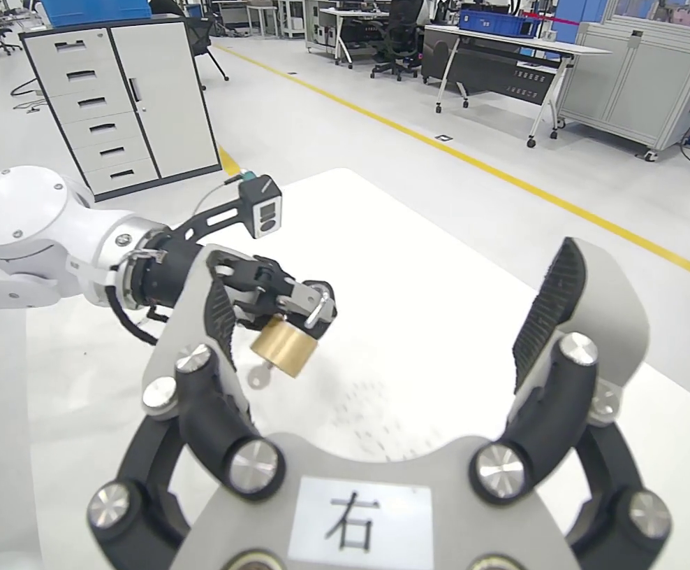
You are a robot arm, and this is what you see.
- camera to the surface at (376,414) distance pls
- 0.36 m
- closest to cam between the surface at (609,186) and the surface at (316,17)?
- the surface at (609,186)
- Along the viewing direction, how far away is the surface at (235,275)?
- 0.26 m
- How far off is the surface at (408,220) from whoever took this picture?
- 0.58 m
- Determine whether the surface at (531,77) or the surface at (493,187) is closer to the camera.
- the surface at (493,187)
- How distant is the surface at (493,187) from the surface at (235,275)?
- 2.11 m
